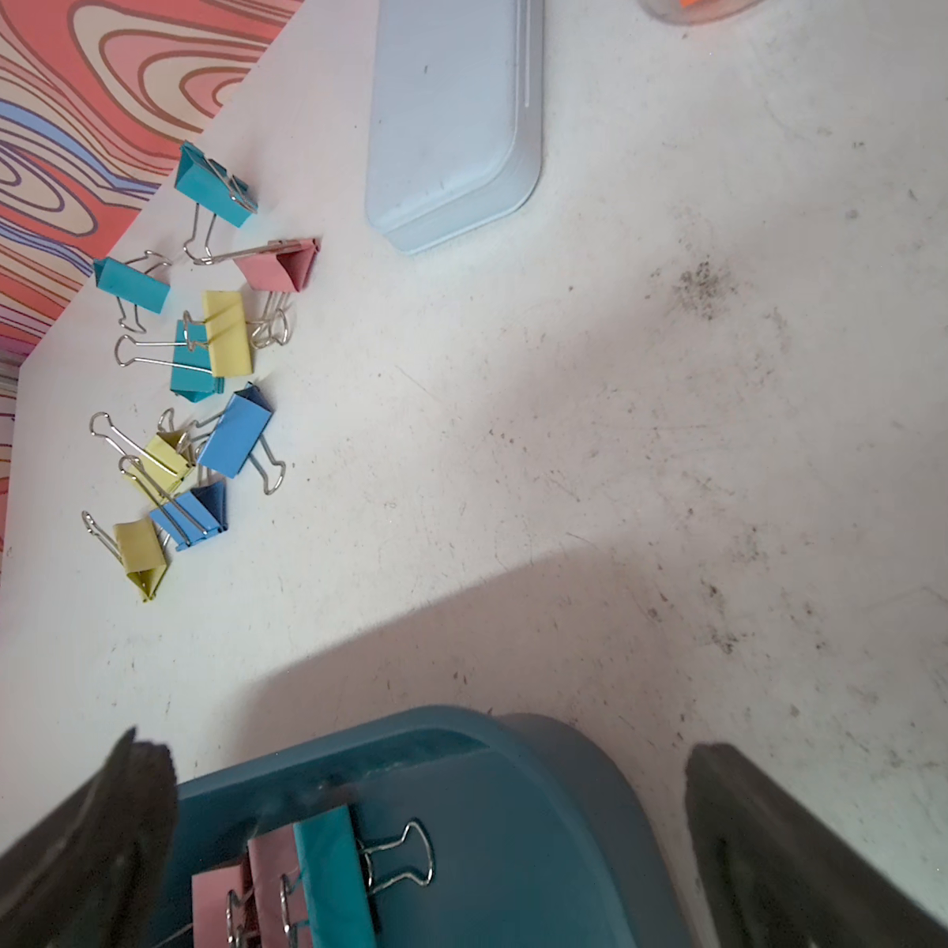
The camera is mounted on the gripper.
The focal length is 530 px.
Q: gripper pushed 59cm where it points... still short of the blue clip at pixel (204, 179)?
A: No
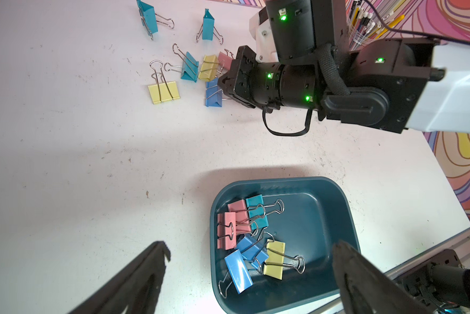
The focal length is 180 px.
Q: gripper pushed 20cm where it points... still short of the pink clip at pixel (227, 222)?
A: No
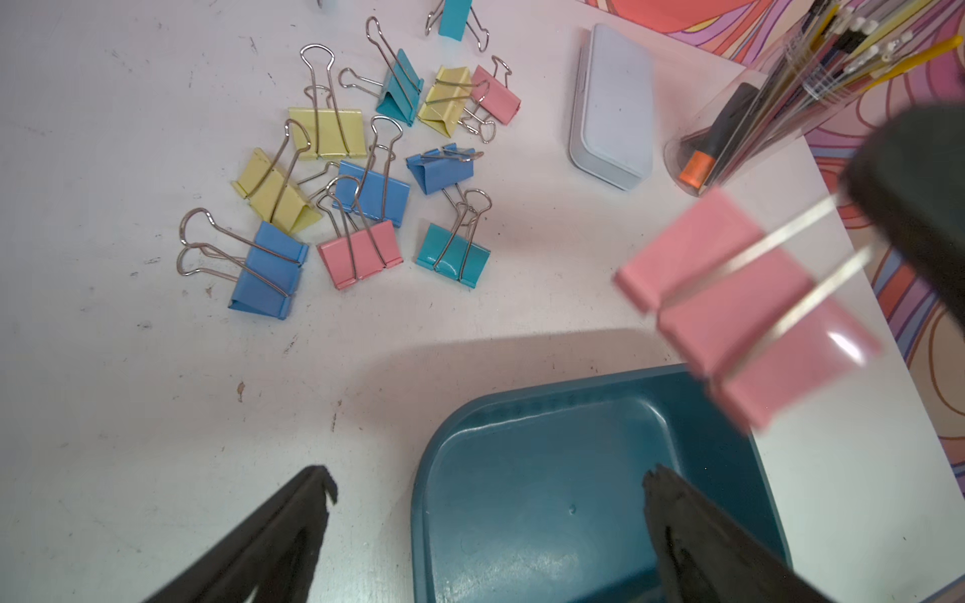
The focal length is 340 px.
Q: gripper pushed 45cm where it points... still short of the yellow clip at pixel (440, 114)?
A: No
